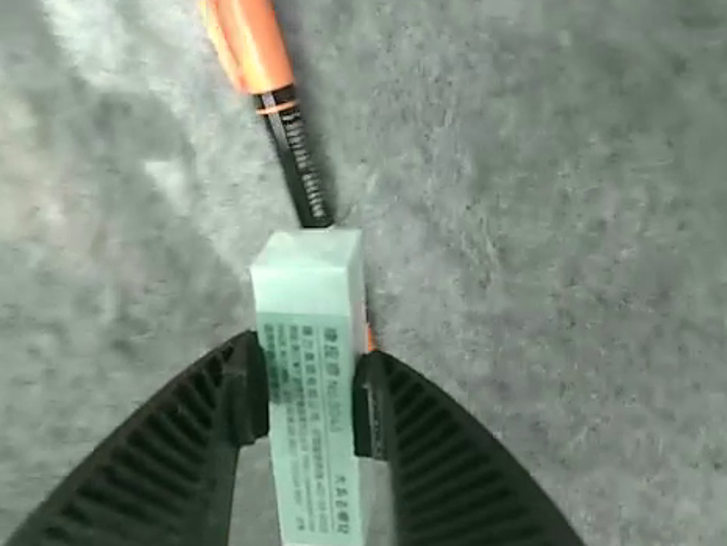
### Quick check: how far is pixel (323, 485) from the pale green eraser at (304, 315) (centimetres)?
3.8 cm

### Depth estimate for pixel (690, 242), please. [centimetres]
21.5 cm

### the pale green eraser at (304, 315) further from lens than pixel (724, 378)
Nope

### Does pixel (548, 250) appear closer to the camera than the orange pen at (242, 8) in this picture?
Nope

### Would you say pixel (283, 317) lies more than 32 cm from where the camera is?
Nope

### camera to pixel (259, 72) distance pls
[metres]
0.178 m

